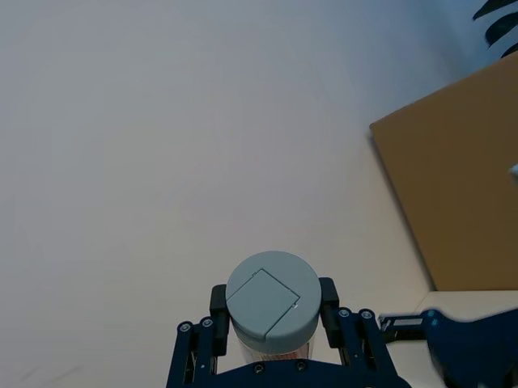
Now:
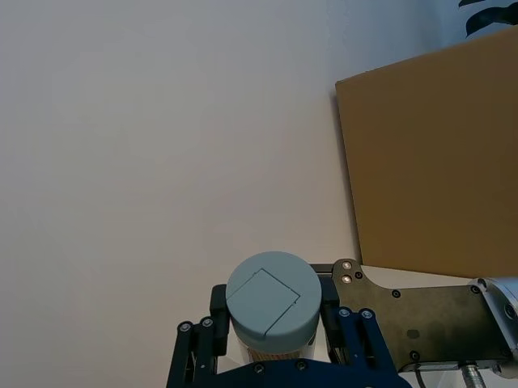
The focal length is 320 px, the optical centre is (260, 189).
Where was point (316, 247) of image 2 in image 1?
[386, 282]
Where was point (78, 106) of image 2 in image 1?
[169, 202]
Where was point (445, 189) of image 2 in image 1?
[505, 204]
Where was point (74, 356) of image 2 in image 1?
out of view
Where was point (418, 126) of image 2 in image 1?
[459, 149]
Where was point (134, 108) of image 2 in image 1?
[208, 193]
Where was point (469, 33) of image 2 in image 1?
[491, 42]
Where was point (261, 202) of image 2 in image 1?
[325, 249]
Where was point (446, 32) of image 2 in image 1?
[468, 44]
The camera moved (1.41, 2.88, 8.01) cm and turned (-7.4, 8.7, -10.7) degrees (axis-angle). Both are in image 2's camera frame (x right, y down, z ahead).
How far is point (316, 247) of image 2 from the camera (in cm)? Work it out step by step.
Same point in image 1: (386, 282)
Lens distortion: small
With the camera's turn undone = (386, 282) rotated by (7.4, -8.7, 10.7) degrees = (316, 251)
Shift in y = 251 - 247 = 4 px, too small to triangulate
Depth by eye ~ 77.8 cm
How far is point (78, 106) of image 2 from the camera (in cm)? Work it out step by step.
Same point in image 1: (169, 202)
Lens distortion: small
With the camera's turn undone = (169, 202) rotated by (7.4, -8.7, 10.7) degrees = (116, 137)
Shift in x = 116 - 78 = 38 px
Pixels from centre = 116 - 260 = -144 px
Depth = (focal length * move right - pixels from centre * move ahead) / shift = (320 * 1.41 - (-144) * 8.01) / 38 = (451.2 - (-1153.44)) / 38 = 1604.64 / 38 = 42.2 cm
